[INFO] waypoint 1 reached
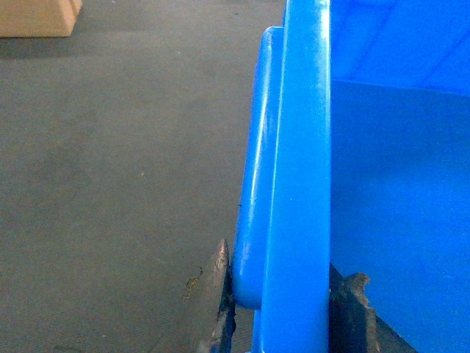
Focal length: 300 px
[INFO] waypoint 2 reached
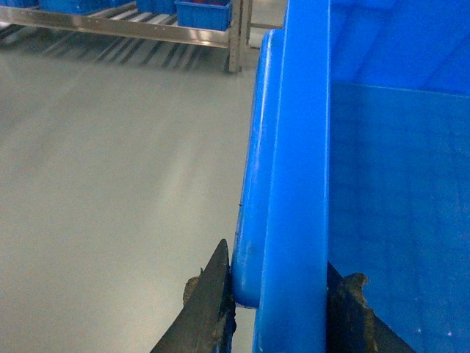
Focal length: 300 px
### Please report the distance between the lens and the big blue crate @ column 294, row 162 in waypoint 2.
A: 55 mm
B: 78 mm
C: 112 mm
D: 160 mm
B

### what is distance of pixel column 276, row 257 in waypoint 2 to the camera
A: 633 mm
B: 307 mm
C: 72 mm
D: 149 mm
C

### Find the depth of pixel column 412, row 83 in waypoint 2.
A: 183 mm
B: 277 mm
B

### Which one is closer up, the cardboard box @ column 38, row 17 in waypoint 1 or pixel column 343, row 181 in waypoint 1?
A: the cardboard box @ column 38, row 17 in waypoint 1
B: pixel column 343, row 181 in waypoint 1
B

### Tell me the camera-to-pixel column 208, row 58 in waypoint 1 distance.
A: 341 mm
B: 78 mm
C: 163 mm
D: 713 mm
D

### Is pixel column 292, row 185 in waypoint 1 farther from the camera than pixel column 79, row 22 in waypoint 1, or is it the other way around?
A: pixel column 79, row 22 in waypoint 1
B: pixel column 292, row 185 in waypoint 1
A

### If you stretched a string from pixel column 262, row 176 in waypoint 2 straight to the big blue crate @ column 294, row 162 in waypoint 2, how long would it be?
10 mm

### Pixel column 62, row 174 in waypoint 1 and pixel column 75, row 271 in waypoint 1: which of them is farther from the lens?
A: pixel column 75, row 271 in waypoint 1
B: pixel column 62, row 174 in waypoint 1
B

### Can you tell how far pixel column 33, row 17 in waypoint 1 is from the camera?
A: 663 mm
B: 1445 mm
A

